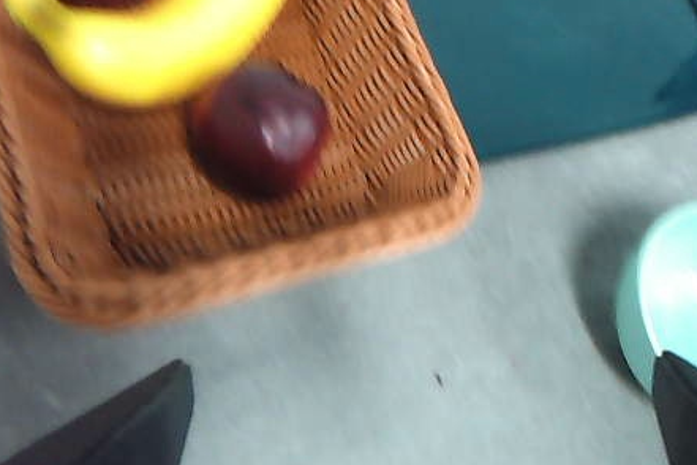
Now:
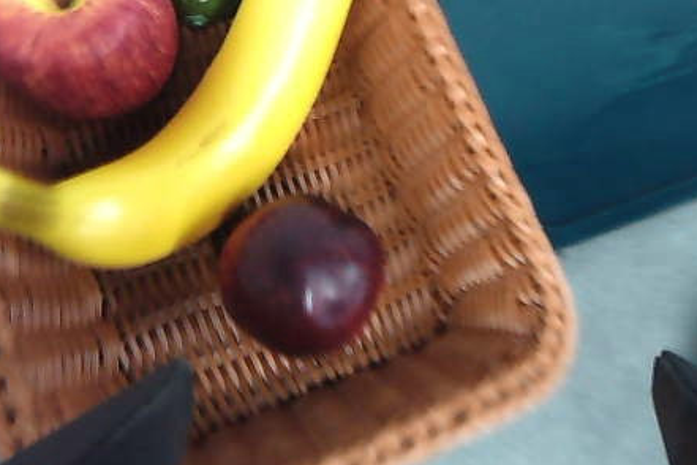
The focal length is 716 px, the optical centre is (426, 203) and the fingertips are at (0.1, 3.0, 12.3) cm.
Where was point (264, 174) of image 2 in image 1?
[232, 60]
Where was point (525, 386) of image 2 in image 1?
[438, 222]
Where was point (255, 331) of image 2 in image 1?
[217, 179]
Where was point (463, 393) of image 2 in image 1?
[388, 219]
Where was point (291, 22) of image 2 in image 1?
out of view
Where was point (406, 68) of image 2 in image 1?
out of view
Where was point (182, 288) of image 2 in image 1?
[153, 148]
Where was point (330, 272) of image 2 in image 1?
[289, 113]
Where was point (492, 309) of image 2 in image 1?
[412, 177]
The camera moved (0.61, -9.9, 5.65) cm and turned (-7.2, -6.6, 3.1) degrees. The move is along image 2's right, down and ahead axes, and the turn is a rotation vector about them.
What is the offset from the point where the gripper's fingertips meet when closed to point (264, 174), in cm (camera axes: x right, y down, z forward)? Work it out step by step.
Match in image 1: (232, 60)
Lens distortion: small
Corrected for the turn = (232, 60) rotated by (7.2, 6.6, -3.1) degrees = (304, -23)
Disparity in y = -23 - 174 = -197 px
Pixels from centre = -23 - 203 = -226 px
Depth = (focal length · move down - pixels from centre · move ahead) / disparity = (716 · (-9.9) - (-226) · 5.65) / (-197) = (-7088.4 - (-1276.9)) / (-197) = -5811.5 / (-197) = 29.5 cm
Right of the camera = (x - centre x) · depth / focal length = (264 - 426) · 29.5 / 716 = -6.7 cm
Down from the camera = (y - centre y) · depth / focal length = (174 - 203) · 29.5 / 716 = -1.2 cm
Offset = (right, down, depth) - fingertips = (-6.7, -1.2, 29.5) - (0.1, 3.0, 12.3) = (-6.8, -4.2, 17.2) cm
Between the fingers? no
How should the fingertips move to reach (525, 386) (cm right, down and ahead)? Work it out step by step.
Match in image 1: (438, 222)
Lens distortion: small
Corrected for the turn = (438, 222) rotated by (7.2, 6.6, -3.1) degrees = (520, 129)
Disparity in y = 129 - 386 = -257 px
Pixels from centre = 129 - 203 = -74 px
Depth = (focal length · move down - pixels from centre · move ahead) / disparity = (716 · (-9.9) - (-74) · 5.65) / (-257) = (-7088.4 - (-418.1)) / (-257) = -6670.3 / (-257) = 26.0 cm
Right of the camera = (x - centre x) · depth / focal length = (525 - 426) · 26.0 / 716 = 3.6 cm
Down from the camera = (y - centre y) · depth / focal length = (386 - 203) · 26.0 / 716 = 6.6 cm
Offset = (right, down, depth) - fingertips = (3.6, 6.6, 26.0) - (0.1, 3.0, 12.3) = (3.5, 3.6, 13.7) cm
Between the fingers? no
